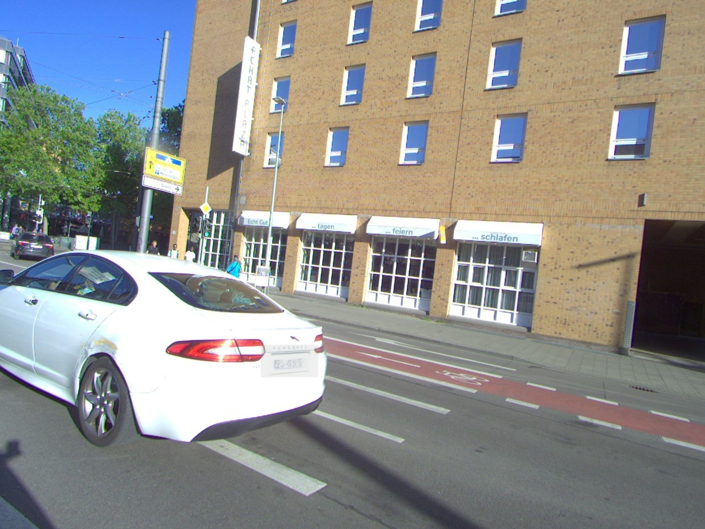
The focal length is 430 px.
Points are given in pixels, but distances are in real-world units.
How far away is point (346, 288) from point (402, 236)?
3.72 meters

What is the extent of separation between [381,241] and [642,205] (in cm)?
969

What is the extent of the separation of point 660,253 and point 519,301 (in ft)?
40.2

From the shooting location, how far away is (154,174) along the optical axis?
2108 cm

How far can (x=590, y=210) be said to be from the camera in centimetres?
1499

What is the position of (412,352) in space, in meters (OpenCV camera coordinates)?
(1.44, 2.03, 10.42)

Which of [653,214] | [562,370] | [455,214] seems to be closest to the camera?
[562,370]

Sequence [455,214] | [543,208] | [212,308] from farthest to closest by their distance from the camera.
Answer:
[455,214] → [543,208] → [212,308]

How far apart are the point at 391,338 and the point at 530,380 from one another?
440 centimetres

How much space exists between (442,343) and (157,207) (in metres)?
34.8

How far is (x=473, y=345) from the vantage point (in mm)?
12390

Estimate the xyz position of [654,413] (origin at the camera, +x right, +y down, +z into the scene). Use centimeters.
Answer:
(502, 239, 725)

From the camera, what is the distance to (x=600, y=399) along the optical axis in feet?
25.9

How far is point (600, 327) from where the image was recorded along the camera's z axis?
47.8 feet

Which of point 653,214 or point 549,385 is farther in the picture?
point 653,214

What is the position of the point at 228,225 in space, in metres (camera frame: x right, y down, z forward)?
(-6.87, -2.09, 24.06)

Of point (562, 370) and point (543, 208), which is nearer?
point (562, 370)

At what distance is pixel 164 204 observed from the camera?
38.6 m

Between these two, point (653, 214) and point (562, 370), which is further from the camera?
point (653, 214)

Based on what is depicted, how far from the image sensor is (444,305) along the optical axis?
17.3 metres

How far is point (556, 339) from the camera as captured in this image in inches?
598

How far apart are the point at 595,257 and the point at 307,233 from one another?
12.5 metres

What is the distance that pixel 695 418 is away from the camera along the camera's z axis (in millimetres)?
7433
